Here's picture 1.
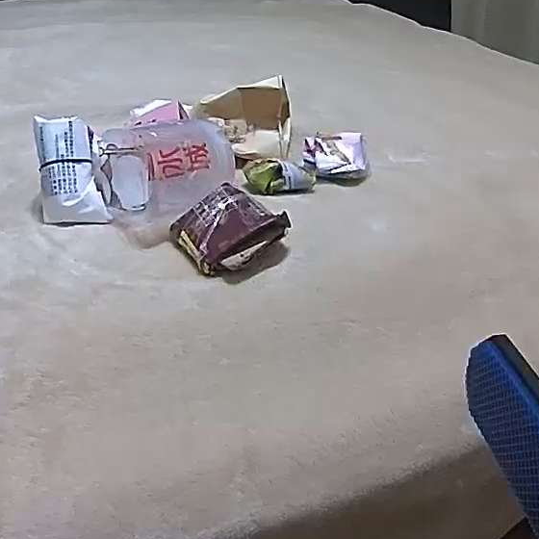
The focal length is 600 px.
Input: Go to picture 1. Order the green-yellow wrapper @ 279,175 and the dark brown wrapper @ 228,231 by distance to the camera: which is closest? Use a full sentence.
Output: Between the green-yellow wrapper @ 279,175 and the dark brown wrapper @ 228,231, the one closer to the camera is the dark brown wrapper.
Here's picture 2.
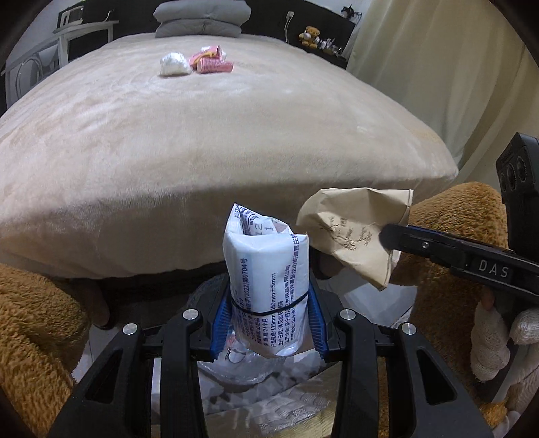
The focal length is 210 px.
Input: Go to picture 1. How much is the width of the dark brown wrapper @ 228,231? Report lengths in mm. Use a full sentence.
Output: The span of the dark brown wrapper @ 228,231 from edge to edge is 55 mm.
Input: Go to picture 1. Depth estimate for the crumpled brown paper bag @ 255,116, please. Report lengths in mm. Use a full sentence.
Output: The estimated depth of the crumpled brown paper bag @ 255,116 from the camera is 511 mm.
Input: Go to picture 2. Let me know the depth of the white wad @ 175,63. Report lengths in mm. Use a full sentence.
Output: The distance between the lens and the white wad @ 175,63 is 245 mm.
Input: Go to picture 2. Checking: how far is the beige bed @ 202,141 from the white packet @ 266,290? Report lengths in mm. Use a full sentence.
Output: The Euclidean distance from the beige bed @ 202,141 to the white packet @ 266,290 measures 167 mm.
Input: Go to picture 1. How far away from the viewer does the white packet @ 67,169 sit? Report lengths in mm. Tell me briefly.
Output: The camera depth at the white packet @ 67,169 is 394 mm.
